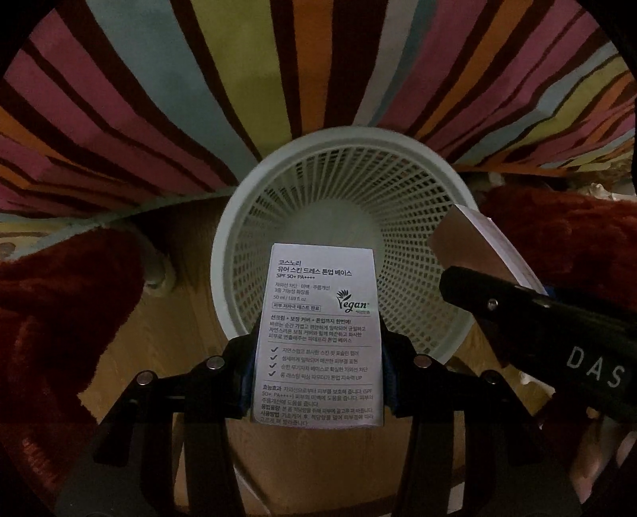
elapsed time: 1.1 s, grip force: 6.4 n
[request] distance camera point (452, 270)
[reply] Looks like 104 mm.
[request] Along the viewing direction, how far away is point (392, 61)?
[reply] It's about 94 mm away.
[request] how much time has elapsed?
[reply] 1.1 s have elapsed.
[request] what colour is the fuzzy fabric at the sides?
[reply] it's dark red.
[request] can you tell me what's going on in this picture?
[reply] a black gripper is holding a small box with korean text over a plastic basket on a wood-look floor, with colourful striped fabric behind it and fuzzy fabric on both sides.
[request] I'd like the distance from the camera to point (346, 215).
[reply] Roughly 397 mm from the viewpoint.
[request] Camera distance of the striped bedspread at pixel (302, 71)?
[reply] Close to 99 mm.
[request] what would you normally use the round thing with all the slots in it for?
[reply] it's a basket, normally used for holding things like laundry or odds and ends.
